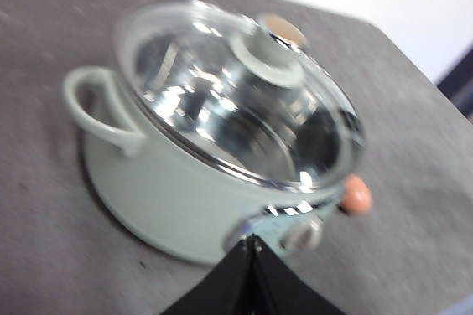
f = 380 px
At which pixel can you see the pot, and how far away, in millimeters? x=169, y=189, 275 millimeters
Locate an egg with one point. x=357, y=194
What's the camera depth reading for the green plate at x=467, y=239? I can't answer that: there isn't a green plate in the photo.
